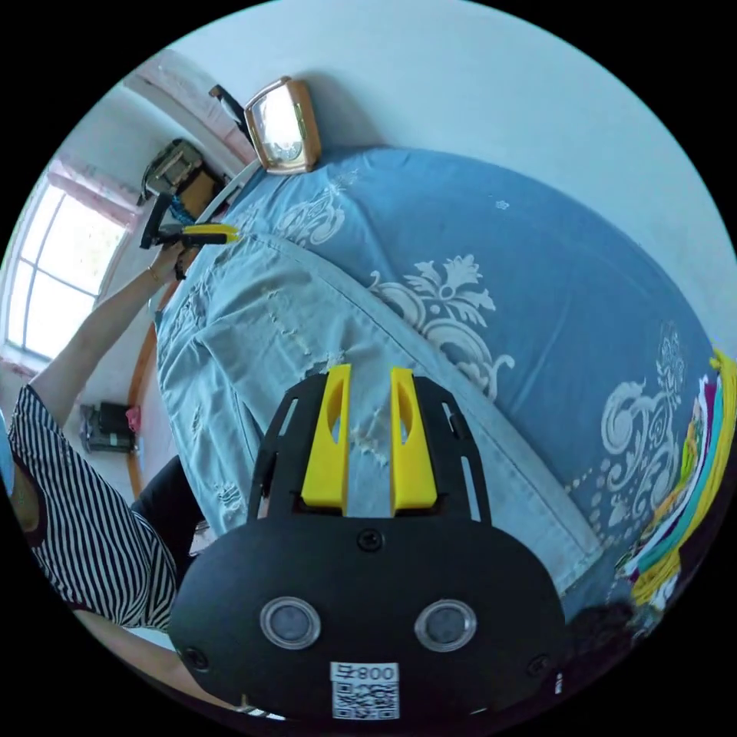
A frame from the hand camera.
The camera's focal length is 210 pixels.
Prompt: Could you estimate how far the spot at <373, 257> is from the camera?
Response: Maybe 13.8 inches.

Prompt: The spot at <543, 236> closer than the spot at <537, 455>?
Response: nope

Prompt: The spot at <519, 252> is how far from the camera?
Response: Roughly 10.1 inches from the viewpoint.

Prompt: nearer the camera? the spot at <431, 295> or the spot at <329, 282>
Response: The spot at <431, 295> is in front.

